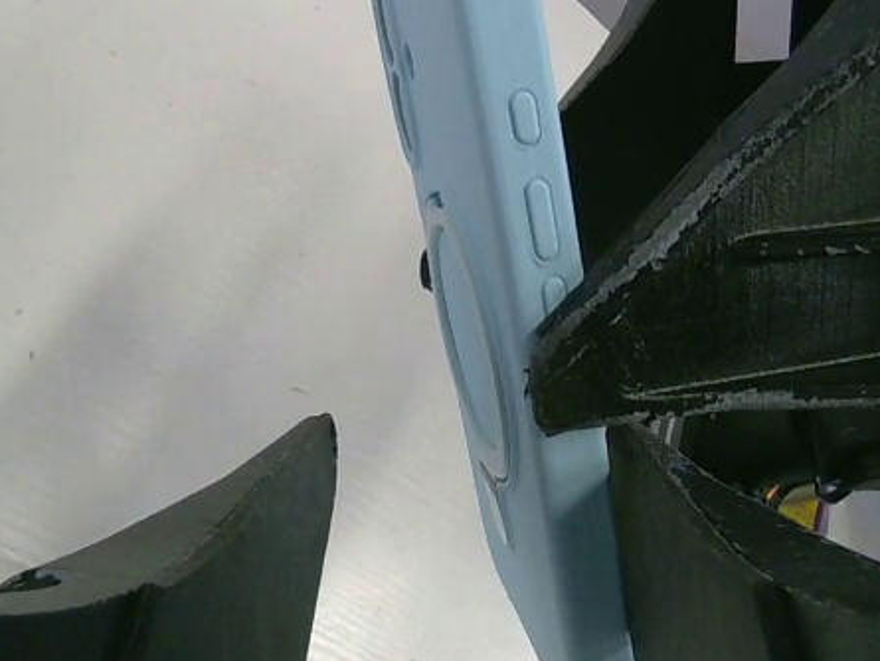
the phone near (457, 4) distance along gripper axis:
24 millimetres.
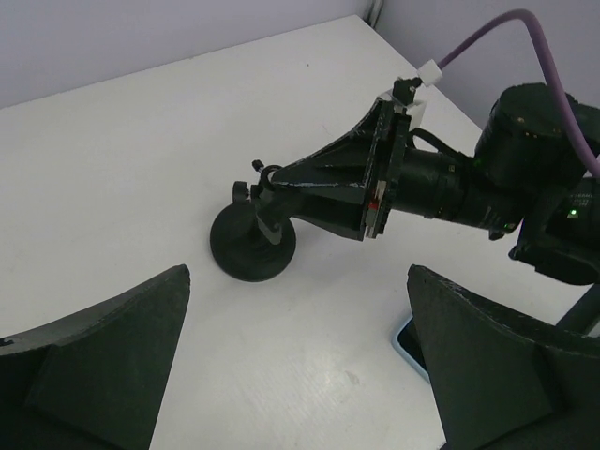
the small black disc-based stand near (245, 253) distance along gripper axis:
191 millimetres.
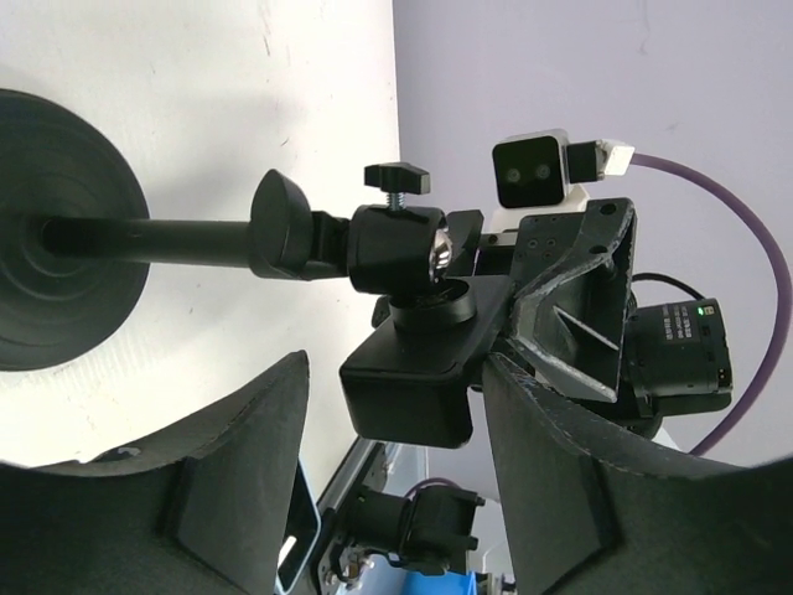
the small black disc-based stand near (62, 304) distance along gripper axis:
51 millimetres.
